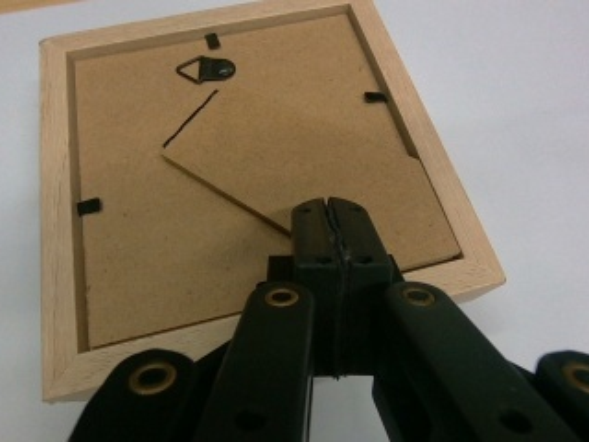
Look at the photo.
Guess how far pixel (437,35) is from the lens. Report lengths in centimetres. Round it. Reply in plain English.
It's 18 centimeters away.

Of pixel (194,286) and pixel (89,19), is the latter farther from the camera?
Yes

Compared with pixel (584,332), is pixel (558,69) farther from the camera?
Yes

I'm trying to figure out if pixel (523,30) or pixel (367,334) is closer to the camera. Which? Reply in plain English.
Pixel (367,334) is closer to the camera.

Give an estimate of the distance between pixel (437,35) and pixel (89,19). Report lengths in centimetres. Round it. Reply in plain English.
Roughly 16 centimeters in a straight line.

